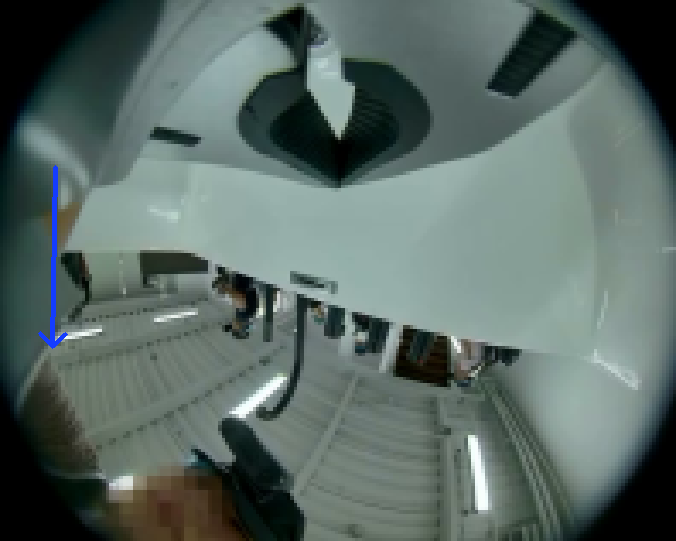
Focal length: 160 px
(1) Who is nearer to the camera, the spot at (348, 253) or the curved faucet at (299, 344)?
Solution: spot at (348, 253)
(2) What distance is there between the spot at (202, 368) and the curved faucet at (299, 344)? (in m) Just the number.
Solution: 3.31
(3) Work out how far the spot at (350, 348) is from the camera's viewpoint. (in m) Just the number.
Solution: 2.91
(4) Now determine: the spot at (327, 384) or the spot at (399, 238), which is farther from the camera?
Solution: spot at (327, 384)
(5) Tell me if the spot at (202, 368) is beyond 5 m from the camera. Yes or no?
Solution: no
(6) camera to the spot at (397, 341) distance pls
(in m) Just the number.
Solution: 2.88
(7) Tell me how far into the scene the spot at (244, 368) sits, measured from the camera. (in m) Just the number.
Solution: 2.41
